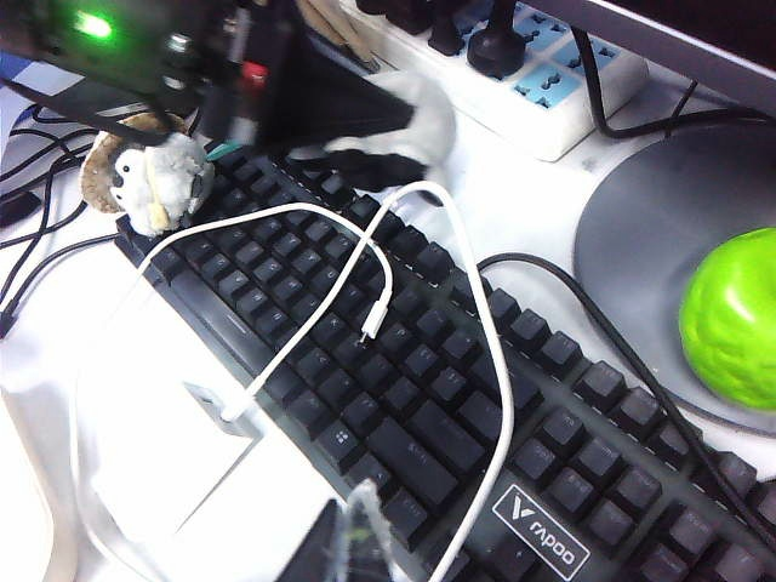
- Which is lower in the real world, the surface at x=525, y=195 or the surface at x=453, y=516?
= surface at x=525, y=195
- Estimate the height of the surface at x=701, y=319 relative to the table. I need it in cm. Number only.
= 6.3
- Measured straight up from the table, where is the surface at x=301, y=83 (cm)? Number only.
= 14.0
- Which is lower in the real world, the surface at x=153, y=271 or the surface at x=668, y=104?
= surface at x=668, y=104
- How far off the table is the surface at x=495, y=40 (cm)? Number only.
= 5.7
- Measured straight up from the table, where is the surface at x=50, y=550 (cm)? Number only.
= 4.8
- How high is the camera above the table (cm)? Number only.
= 29.2
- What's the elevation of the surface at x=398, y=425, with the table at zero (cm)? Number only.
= 3.3
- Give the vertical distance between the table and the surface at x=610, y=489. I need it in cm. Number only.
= 3.5
